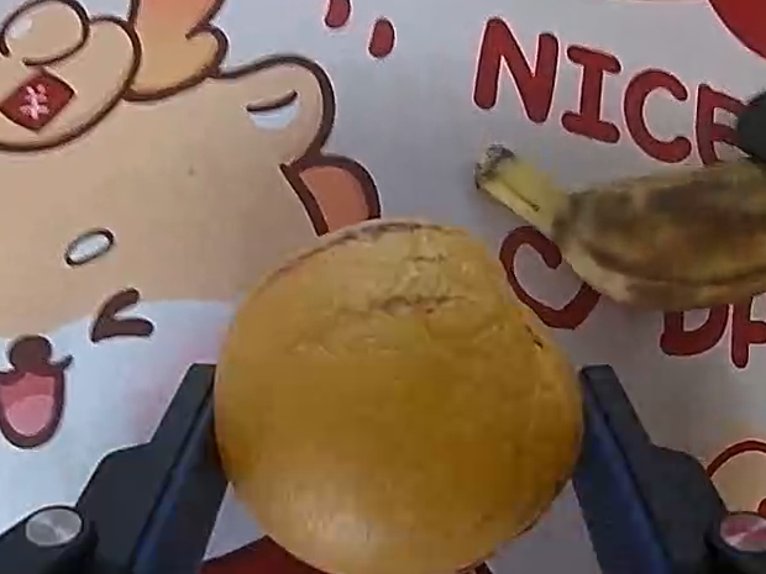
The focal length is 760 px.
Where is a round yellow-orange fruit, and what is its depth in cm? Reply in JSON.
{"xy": [397, 416], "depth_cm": 8.5}
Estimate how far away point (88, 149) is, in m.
0.17
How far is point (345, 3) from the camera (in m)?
0.21
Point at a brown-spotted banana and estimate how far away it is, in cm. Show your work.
Position in the image: (719, 232)
Opposite edges: (663, 309), (669, 172)
Size in pixels = √((669 - 663)² + (309 - 172)²) = 137 px
Actual size ≈ 3.3 cm
Depth = focal length · actual size / size in pixels = 760 · 3.3 / 137 = 18.3 cm
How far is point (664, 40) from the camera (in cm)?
22.9
